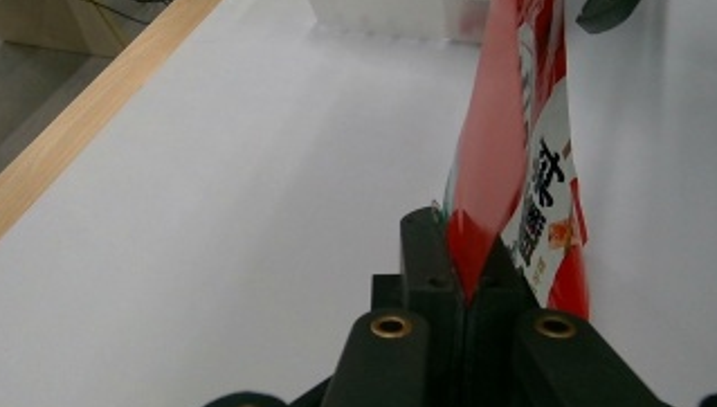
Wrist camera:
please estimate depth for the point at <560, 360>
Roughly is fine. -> Around 6 centimeters
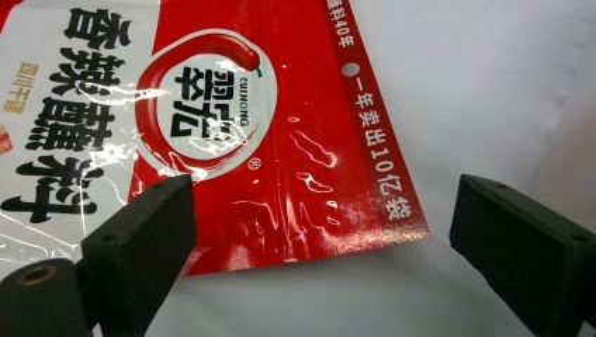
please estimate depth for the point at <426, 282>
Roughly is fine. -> Around 11 centimeters
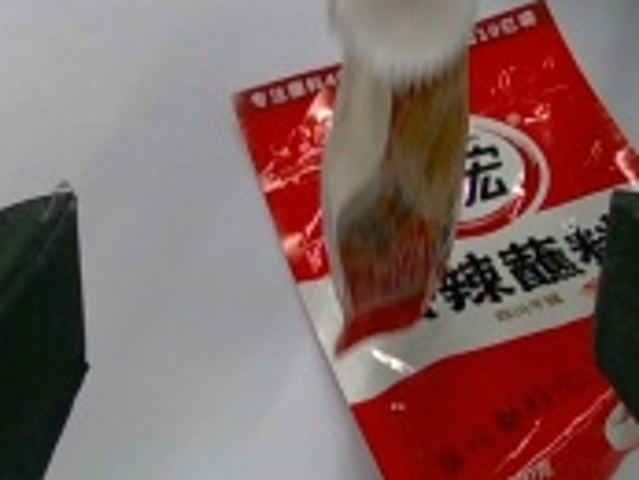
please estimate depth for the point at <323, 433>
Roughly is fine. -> Around 29 centimeters
